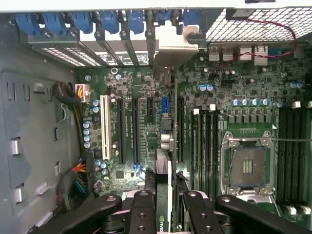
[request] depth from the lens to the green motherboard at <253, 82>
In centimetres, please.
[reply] Estimated at 26 cm.
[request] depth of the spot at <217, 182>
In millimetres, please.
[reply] 273 mm or so.
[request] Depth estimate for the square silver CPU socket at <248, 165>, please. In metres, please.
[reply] About 0.27 m from the camera.
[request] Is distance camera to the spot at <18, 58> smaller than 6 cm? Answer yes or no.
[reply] no
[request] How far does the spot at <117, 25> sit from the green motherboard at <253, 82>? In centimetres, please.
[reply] My estimate is 21 cm.
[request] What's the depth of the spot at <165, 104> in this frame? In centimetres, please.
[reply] I'd say 26 cm.
